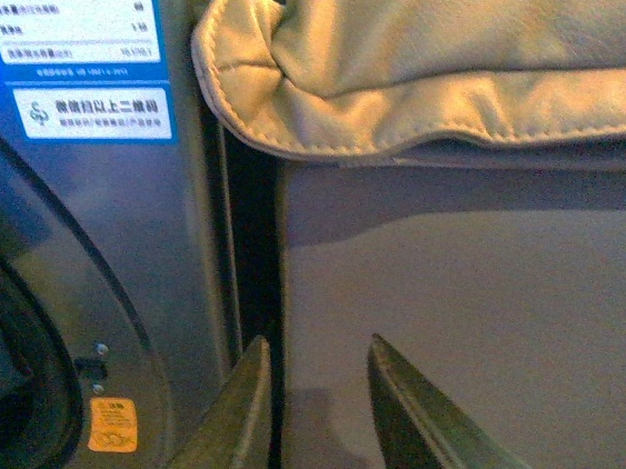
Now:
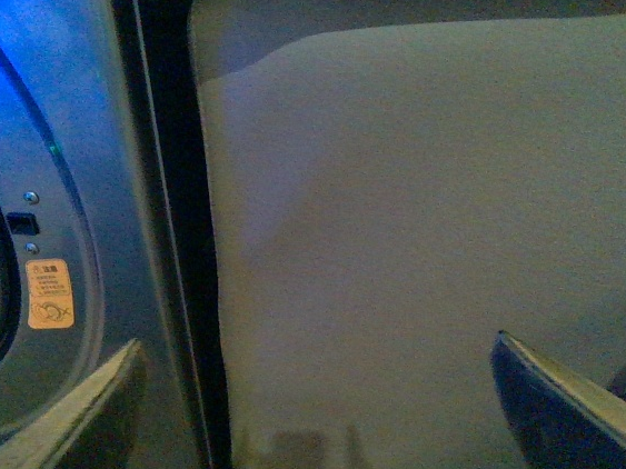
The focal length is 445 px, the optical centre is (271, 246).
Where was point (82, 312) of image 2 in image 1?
[146, 441]
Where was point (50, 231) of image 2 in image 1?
[119, 376]
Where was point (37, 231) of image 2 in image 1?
[105, 375]
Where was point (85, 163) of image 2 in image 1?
[163, 327]
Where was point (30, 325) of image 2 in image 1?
[90, 447]
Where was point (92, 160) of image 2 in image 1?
[172, 325]
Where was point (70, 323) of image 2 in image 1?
[132, 449]
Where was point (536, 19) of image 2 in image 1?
out of view
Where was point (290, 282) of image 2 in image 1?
[362, 418]
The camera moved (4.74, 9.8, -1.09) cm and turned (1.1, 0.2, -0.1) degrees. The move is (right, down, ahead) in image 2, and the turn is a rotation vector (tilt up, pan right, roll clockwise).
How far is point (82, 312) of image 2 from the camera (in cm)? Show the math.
Match in image 1: (146, 441)
Lens distortion: small
With the camera's turn undone = (146, 441) rotated by (-1.1, -0.2, 0.1) degrees = (143, 451)
Shift in y = 451 - 312 = 139 px
Pixels from centre = 451 - 246 = 205 px
Depth = (focal length × move down - pixels from centre × move ahead) / shift = (445 × 9.8 - 205 × (-1.09)) / 139 = (4361 - (-223.45)) / 139 = 4584.45 / 139 = 33.0 cm
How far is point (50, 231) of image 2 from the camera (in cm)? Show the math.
Match in image 1: (119, 376)
Lens distortion: small
With the camera's turn undone = (119, 376) rotated by (-1.1, -0.2, 0.1) degrees = (116, 385)
Shift in y = 385 - 231 = 154 px
Pixels from centre = 385 - 246 = 139 px
Depth = (focal length × move down - pixels from centre × move ahead) / shift = (445 × 9.8 - 139 × (-1.09)) / 154 = (4361 - (-151.51)) / 154 = 4512.51 / 154 = 29.3 cm
